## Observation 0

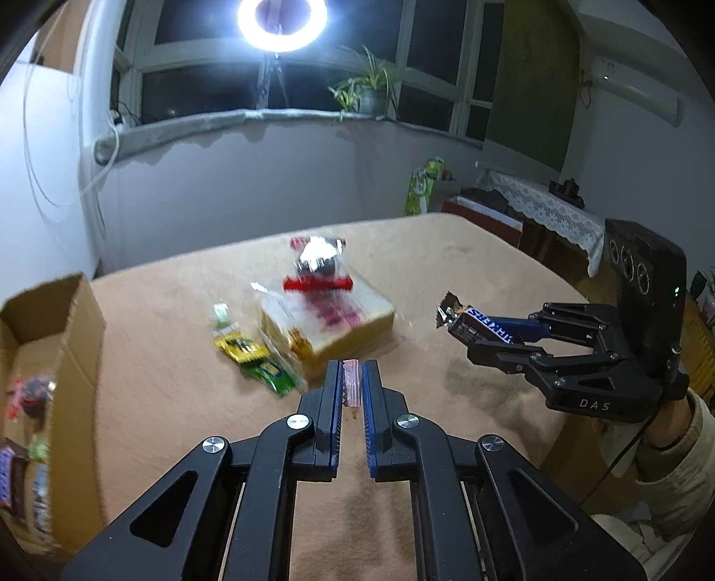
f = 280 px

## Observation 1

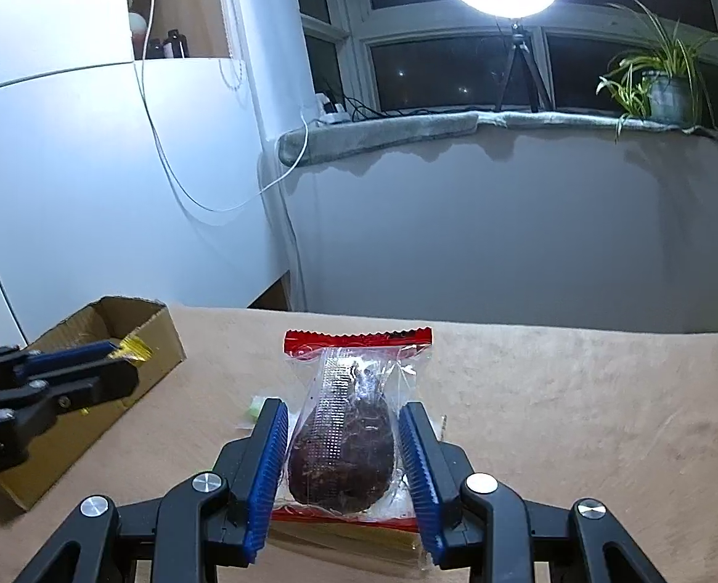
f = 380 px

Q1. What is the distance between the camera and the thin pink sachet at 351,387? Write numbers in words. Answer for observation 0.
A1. eleven centimetres

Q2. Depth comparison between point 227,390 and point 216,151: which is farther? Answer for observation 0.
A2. point 216,151

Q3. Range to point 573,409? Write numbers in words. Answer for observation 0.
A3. ten centimetres

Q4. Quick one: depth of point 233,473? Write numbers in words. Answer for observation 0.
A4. six centimetres

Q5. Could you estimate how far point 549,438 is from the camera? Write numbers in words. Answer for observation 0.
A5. seventeen centimetres

